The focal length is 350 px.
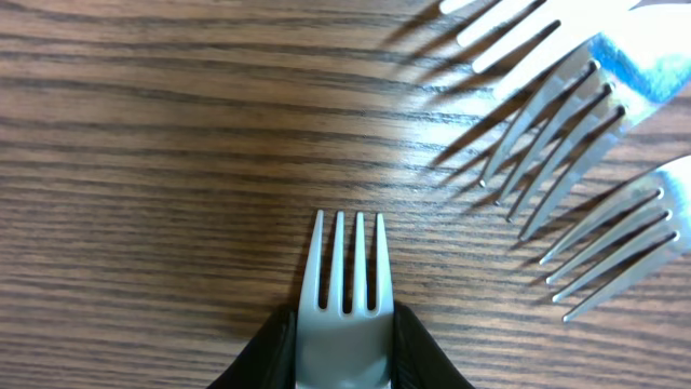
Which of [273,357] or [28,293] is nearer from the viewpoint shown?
[273,357]

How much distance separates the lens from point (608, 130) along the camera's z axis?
0.09m

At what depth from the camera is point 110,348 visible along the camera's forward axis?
0.10 meters

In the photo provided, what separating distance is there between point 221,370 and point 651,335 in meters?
0.12

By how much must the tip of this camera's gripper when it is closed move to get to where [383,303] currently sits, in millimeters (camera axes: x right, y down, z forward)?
(11, -6, -5)

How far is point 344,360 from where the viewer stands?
0.284 feet

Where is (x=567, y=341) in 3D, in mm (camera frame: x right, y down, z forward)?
(63, 42, 99)

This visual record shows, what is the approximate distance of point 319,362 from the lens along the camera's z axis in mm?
87

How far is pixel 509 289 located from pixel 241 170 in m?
0.08

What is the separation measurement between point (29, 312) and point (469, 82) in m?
0.14

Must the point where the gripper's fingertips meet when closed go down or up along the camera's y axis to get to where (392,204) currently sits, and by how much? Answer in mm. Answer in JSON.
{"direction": "up", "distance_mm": 31}

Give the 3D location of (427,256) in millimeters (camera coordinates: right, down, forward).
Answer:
(22, 16, 94)

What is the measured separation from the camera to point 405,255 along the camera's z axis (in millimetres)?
94

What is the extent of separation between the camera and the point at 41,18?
8.4 centimetres

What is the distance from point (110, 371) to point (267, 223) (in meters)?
0.07

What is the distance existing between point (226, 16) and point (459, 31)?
2.20 inches

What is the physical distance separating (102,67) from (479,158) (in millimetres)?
97

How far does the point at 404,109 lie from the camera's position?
0.285 ft

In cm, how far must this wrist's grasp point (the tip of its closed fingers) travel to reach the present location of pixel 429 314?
2.4

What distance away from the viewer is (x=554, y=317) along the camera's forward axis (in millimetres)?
97

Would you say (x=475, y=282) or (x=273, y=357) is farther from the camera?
(x=475, y=282)

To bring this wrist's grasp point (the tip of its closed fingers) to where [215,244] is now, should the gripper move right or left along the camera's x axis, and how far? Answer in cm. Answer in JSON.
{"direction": "left", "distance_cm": 3.4}

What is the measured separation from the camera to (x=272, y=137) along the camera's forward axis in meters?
0.09

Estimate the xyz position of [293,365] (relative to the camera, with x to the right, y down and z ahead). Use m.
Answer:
(-0.013, 0.041, 0.085)
